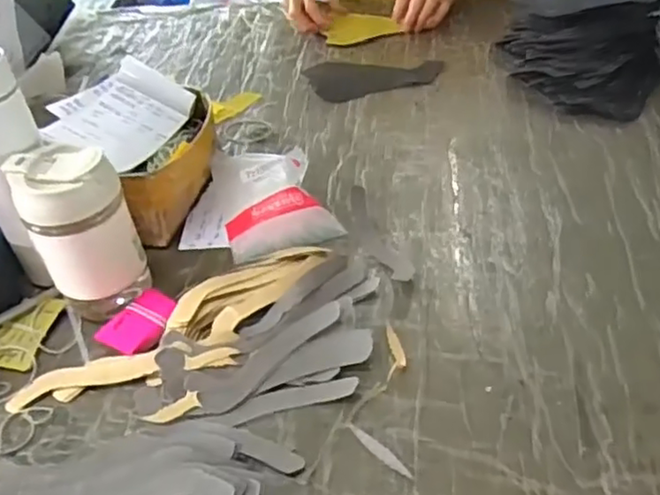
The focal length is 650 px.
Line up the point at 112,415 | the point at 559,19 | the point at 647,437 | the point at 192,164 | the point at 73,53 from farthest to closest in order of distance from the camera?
the point at 73,53, the point at 559,19, the point at 192,164, the point at 112,415, the point at 647,437

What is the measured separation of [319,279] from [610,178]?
1.174 ft

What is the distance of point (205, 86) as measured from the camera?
97.1cm

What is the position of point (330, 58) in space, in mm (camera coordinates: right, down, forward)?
(1, -290, 1006)

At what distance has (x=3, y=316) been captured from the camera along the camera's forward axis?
0.63 meters

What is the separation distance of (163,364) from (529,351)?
309mm

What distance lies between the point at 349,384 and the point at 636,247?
32.3 cm

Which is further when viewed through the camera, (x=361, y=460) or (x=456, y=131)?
(x=456, y=131)

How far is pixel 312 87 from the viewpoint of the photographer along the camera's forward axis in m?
0.94

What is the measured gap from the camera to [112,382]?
0.56 meters

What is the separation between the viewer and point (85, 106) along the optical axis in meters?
0.74

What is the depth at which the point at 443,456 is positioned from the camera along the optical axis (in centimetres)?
47.9

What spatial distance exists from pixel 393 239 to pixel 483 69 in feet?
1.30

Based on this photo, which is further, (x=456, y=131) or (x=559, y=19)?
(x=559, y=19)

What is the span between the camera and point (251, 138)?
0.86 metres

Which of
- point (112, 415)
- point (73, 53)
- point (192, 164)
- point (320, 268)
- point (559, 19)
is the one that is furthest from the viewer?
point (73, 53)

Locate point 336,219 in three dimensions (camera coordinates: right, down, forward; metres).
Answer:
(0.007, -0.030, 0.699)

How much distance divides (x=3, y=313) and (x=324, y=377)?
1.041 feet

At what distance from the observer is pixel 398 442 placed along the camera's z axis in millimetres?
492

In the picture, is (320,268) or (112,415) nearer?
(112,415)

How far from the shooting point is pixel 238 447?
485mm

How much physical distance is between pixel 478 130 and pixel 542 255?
241mm

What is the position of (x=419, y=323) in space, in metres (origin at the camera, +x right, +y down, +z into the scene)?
(0.080, 0.069, 0.583)
